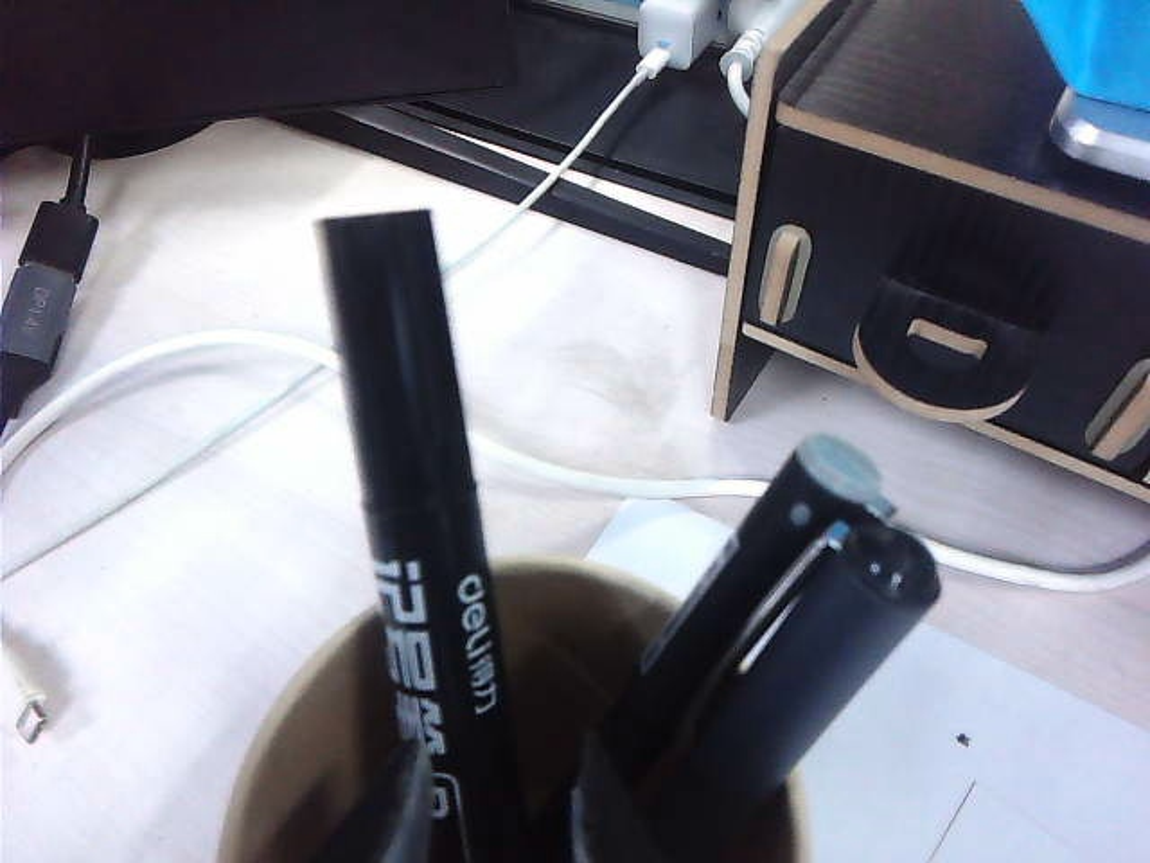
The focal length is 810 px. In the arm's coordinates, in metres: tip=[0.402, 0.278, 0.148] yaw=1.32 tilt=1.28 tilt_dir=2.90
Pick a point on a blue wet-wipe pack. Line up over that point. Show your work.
Blue wet-wipe pack: pixel (1096, 40)
Going straight down, the gripper lands at: (538, 838)
Gap right in the picture ≈ 0.102 m
Gap up in the picture ≈ 0.118 m
Picture right, in the arm's axes = (cos(yaw), sin(yaw)) = (cos(1.32), sin(1.32)) = (0.248, 0.969)
Picture up, in the arm's axes = (-sin(yaw), cos(yaw)) = (-0.969, 0.248)
Move = gap right * picture right + gap up * picture up = 0.102 * (0.248, 0.969) + 0.118 * (-0.969, 0.248) = (-0.089, 0.128) m
New position = tip + move = (0.402, 0.278) + (-0.089, 0.128) = (0.313, 0.406) m
Distance to move = sqrt((-0.089)^2 + 0.128^2) = 0.156 m
Lined up already (within 0.02 m)? 0.156 >= 0.02, so no
